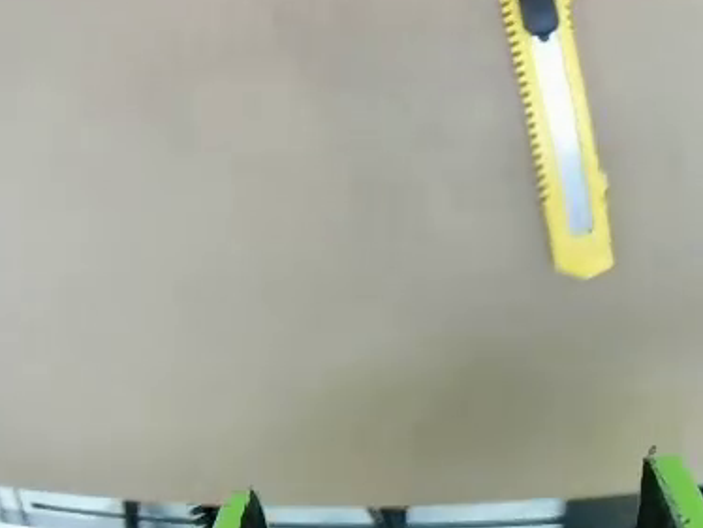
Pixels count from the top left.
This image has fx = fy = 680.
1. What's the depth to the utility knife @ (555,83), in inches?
9.5
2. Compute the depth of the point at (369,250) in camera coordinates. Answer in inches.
10.9
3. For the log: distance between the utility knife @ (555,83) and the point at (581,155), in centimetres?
2.9
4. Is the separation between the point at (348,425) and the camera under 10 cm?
no
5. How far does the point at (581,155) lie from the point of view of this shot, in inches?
9.6
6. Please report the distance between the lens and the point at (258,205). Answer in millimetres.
286
